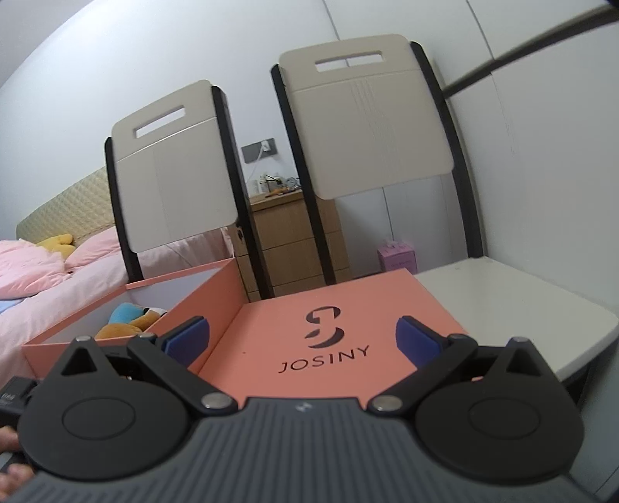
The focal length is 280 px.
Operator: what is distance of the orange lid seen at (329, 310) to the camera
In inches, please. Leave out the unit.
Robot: 16.0
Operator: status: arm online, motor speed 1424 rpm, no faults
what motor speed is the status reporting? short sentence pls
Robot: The motor speed is 1424 rpm.
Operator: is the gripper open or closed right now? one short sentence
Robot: The gripper is open.
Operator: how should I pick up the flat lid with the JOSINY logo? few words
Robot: Grip an edge gently, don't crush it
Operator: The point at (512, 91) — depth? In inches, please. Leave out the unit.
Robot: 11.9
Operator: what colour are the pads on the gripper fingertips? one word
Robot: Blue
